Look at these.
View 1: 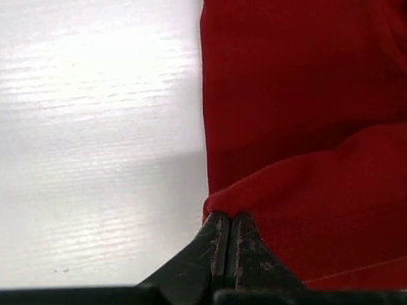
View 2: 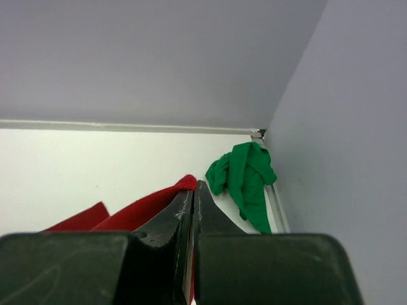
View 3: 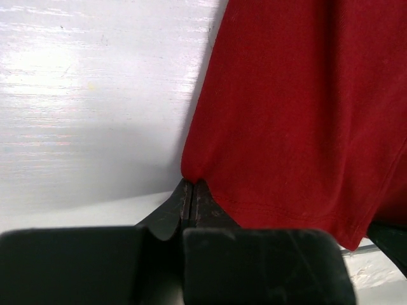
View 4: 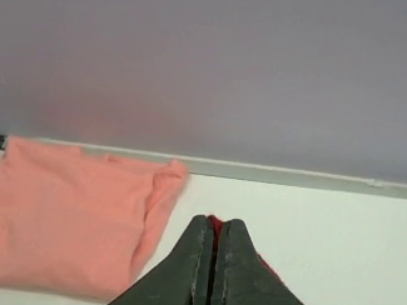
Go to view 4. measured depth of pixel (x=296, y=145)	75.6 cm.
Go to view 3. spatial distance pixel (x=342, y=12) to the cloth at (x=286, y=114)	5.1 cm.
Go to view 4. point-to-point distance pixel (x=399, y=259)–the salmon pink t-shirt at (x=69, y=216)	46.3 cm.
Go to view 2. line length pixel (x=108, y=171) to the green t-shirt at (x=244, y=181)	35.9 cm.
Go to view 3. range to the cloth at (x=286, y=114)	13.4 cm.
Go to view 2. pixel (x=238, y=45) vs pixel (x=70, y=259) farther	Pixel (x=238, y=45).
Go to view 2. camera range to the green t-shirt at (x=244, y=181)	62.7 cm.
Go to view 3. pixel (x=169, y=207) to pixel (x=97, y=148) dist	5.0 cm.
